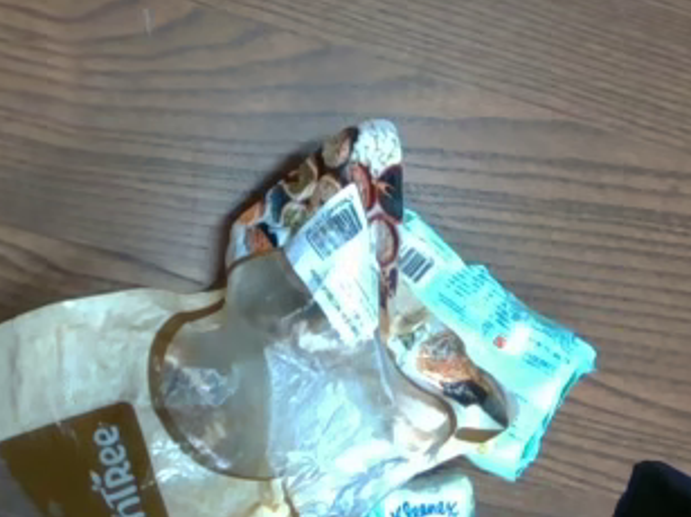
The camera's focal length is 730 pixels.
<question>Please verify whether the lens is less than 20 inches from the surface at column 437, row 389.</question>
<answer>Yes</answer>
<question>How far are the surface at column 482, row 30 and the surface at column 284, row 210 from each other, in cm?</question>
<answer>14.3 centimetres</answer>
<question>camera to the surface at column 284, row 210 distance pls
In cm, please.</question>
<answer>31.2 centimetres</answer>
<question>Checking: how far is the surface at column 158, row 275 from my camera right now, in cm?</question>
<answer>32.2 centimetres</answer>
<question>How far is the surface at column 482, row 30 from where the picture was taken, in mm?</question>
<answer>368 millimetres</answer>
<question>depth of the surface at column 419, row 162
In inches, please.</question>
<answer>14.0 inches</answer>
